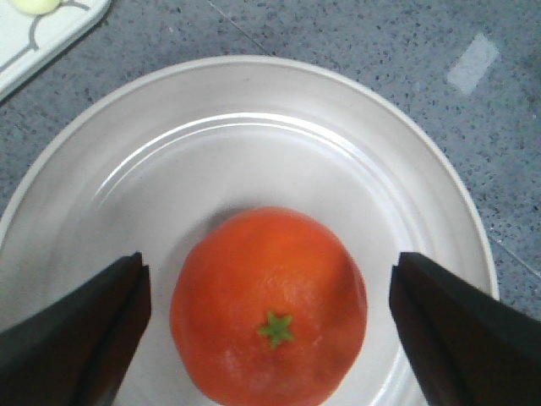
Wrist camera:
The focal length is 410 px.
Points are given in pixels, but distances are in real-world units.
Operator: What's the as-the-crow-flies distance from pixel (110, 31) to pixel (89, 103)?
Robot: 0.038 metres.
Operator: What's the as-the-crow-flies distance from pixel (269, 320) to pixel (259, 320)?
Robot: 0.003 metres.
Operator: What's the as-the-crow-flies distance from pixel (38, 301) to pixel (131, 282)?
Robot: 0.092 metres.
Operator: What's nearer the camera in this picture, pixel (269, 320) or pixel (110, 31)?
Robot: Pixel (269, 320).
Operator: Tell me the distance from the viewpoint to pixel (259, 320).
Robot: 0.122 metres.
Operator: whether pixel (334, 309) is farther from the viewer than pixel (131, 282)
Robot: Yes.
